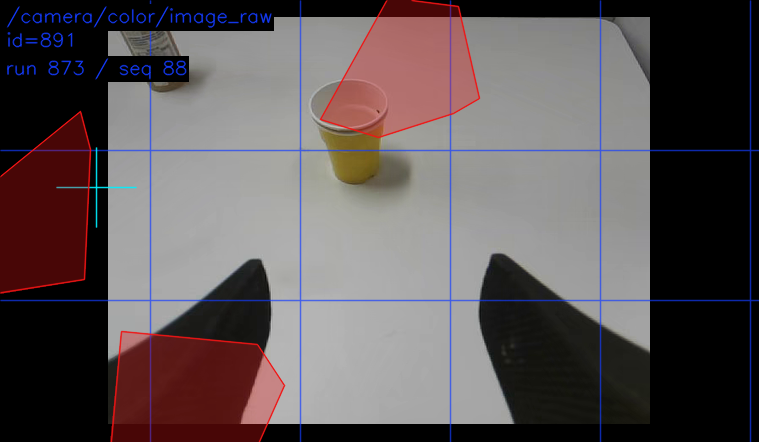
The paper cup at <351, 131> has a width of 2.3 inches.
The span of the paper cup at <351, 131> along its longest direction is 3.8 inches.
